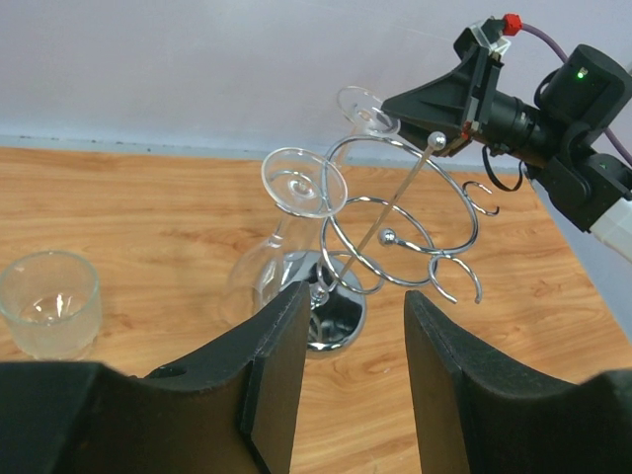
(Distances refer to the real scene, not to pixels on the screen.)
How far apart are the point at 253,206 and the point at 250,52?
20.1 centimetres

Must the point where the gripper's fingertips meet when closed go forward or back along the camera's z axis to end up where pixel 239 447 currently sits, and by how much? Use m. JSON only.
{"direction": "back", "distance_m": 0.083}

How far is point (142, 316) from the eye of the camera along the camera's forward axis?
0.476 metres

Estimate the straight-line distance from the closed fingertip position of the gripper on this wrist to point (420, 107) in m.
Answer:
0.311

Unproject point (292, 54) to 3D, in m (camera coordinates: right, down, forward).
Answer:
(-0.029, -0.240, 0.569)

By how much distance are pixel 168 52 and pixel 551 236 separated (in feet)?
2.473

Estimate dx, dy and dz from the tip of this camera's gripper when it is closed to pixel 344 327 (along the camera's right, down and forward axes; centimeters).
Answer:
(2.2, 9.2, 38.0)

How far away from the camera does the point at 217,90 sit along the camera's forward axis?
58.8 cm

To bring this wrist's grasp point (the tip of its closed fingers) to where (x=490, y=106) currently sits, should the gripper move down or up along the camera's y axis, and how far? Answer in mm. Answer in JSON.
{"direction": "up", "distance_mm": 146}

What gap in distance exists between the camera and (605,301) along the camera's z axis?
0.829 m

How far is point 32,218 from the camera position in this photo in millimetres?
499

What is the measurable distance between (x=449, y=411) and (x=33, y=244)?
525 millimetres

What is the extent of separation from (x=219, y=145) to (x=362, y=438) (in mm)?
462

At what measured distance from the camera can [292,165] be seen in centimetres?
33.8

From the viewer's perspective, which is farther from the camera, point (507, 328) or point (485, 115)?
point (507, 328)

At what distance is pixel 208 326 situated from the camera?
493 mm

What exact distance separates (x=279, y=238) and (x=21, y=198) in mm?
326

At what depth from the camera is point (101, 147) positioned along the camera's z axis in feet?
1.965

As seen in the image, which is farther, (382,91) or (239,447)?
(382,91)

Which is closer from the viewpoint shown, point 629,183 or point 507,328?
point 629,183

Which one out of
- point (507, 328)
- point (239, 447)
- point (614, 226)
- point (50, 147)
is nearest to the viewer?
point (239, 447)

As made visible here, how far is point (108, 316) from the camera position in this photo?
46.5 centimetres

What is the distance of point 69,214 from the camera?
0.516 m

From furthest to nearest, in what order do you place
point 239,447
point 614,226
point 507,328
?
1. point 507,328
2. point 614,226
3. point 239,447

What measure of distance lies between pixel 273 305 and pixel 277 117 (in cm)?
57.1

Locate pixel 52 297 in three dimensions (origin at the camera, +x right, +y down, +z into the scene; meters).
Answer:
(-0.244, 0.057, 0.419)

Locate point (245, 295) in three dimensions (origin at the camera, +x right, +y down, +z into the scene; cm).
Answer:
(-8.3, 7.0, 51.8)
